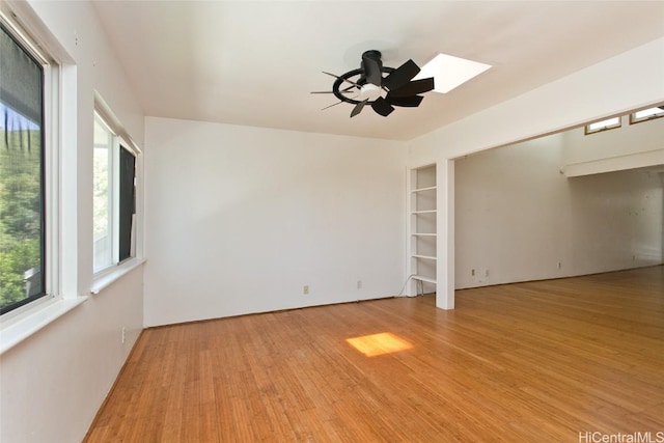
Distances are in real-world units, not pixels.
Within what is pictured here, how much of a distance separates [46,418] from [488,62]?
12.4ft

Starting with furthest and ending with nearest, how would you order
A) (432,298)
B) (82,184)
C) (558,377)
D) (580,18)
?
(432,298) → (558,377) → (580,18) → (82,184)

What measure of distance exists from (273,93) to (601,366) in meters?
4.06

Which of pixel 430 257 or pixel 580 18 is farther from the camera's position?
pixel 430 257

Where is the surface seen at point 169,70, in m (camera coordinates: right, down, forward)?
(-1.47, -1.37, 2.75)

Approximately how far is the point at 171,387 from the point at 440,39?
344 cm

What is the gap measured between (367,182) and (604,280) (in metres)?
5.77

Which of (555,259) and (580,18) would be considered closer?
(580,18)

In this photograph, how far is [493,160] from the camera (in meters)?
5.94

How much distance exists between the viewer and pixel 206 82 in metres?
3.00

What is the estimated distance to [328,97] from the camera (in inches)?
133

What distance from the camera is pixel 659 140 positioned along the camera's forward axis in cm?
529

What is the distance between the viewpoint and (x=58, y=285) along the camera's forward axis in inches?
64.1

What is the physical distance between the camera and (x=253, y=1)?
1.93 m

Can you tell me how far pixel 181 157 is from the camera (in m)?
4.00

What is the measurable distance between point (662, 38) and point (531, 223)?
455 centimetres

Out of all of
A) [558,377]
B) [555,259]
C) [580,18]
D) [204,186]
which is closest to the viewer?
[580,18]

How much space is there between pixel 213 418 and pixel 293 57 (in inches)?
110

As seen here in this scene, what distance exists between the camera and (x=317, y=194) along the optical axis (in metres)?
4.74

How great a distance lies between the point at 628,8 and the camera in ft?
6.68

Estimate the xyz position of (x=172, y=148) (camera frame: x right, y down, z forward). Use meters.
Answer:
(-2.08, -0.95, 3.98)

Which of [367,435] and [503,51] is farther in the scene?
[503,51]

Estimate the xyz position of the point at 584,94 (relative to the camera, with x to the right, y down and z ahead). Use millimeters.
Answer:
(2352, -1178, 2830)
